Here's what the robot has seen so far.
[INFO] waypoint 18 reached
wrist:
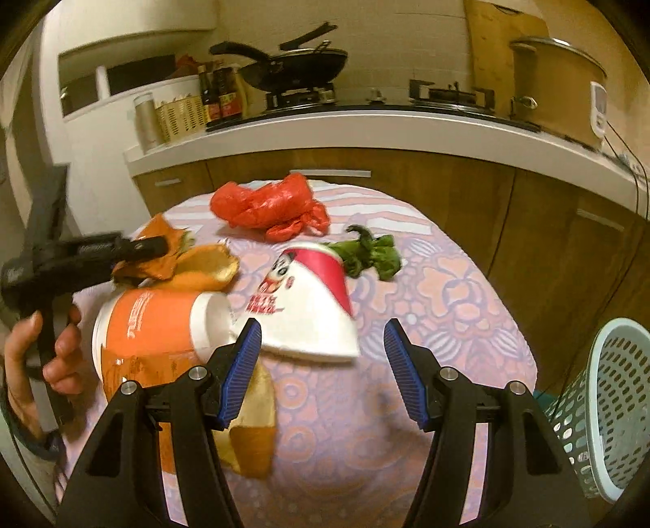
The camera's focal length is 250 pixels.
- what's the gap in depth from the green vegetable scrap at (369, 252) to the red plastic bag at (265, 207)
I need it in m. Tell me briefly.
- Looks like 0.041 metres.
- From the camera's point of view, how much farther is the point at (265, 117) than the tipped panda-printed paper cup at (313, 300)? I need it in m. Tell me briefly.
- Roughly 0.295 metres farther from the camera.
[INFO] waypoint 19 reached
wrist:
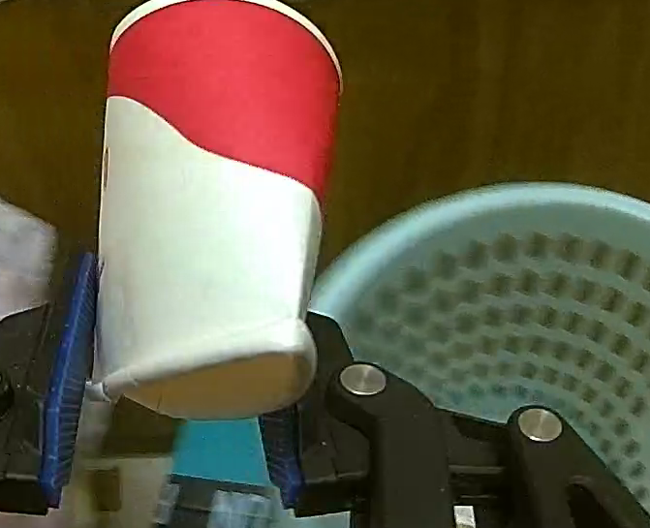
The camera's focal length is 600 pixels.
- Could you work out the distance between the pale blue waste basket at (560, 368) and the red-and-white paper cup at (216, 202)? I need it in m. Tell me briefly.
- I'd say 0.393 metres.
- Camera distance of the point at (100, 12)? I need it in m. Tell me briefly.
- I'd estimate 0.368 metres.
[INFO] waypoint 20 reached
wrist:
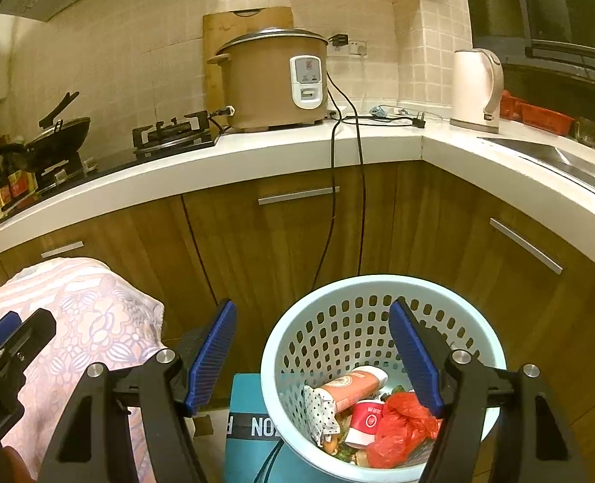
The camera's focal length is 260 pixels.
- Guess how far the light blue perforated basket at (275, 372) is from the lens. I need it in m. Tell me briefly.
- About 0.243 metres from the camera.
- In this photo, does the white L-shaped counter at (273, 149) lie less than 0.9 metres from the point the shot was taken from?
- Yes.
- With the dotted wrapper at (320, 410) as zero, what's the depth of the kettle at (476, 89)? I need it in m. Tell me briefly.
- The kettle at (476, 89) is farther by 0.196 metres.
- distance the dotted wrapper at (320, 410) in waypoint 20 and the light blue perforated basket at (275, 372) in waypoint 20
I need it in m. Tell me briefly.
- That's roughly 0.106 metres.
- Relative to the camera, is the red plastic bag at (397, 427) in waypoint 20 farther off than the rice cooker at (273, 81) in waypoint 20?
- No.
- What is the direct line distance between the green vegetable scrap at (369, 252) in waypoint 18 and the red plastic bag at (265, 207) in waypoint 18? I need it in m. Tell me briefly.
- Estimated: 0.116 metres.
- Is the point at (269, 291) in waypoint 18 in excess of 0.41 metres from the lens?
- No.
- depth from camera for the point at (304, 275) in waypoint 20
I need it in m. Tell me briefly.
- Estimated at 0.537 metres.
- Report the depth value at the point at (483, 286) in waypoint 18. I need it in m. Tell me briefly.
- It's roughly 0.187 metres from the lens.
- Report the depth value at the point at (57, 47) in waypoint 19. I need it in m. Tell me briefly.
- The depth is 0.382 metres.
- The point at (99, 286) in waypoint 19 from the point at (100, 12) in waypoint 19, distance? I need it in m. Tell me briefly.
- Roughly 0.347 metres.
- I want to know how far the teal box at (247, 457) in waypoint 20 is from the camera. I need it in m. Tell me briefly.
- The depth is 0.336 metres.
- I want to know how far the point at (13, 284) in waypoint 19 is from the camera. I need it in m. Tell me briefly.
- Around 0.294 metres.
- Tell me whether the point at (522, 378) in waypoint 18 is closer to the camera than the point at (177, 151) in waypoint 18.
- Yes.
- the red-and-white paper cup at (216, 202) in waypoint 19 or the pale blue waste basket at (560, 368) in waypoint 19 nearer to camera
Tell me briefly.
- The red-and-white paper cup is closer.
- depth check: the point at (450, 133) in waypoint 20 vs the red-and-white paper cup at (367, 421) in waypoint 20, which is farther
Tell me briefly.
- Farther: the point at (450, 133) in waypoint 20
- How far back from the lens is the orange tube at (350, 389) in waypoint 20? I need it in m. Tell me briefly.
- Somewhere near 0.334 metres.
